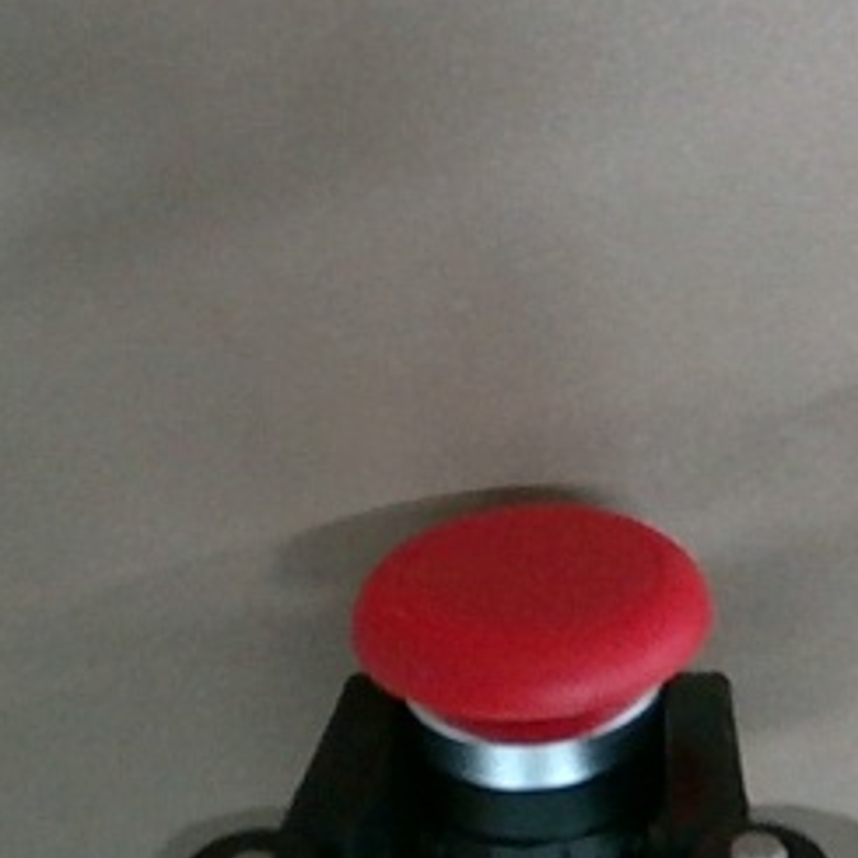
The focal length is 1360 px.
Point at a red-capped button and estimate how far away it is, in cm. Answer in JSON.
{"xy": [527, 625], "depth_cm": 14.0}
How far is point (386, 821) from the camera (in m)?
0.139
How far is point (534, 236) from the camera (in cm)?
16.2
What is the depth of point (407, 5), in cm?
15.2
